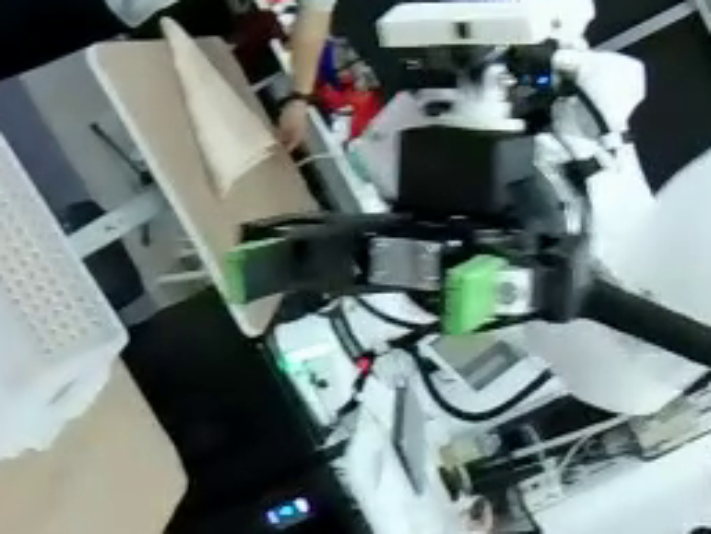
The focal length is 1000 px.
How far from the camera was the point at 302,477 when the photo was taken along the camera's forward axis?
2.700 metres

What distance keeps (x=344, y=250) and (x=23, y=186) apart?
406mm

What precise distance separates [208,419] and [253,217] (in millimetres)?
428

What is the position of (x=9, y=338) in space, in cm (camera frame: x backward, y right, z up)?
(-74.3, -26.7, -5.4)

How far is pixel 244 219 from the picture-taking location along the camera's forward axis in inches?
77.60

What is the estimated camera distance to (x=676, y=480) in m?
4.301

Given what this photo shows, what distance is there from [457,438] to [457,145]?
247.8cm

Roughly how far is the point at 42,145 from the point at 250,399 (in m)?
1.612

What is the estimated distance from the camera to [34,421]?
61.4cm

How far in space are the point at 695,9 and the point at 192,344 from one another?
130.72 inches

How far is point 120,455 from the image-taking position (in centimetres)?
81.5

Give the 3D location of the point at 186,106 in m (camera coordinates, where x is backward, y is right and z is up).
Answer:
(-1.988, -0.333, 0.327)

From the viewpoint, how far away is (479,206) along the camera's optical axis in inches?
17.13

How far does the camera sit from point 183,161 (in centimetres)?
179.4

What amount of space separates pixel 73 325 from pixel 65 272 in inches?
1.69

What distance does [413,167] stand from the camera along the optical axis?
454 mm

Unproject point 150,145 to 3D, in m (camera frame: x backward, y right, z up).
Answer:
(-1.677, -0.344, 0.211)

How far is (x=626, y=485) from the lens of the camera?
4.460 metres
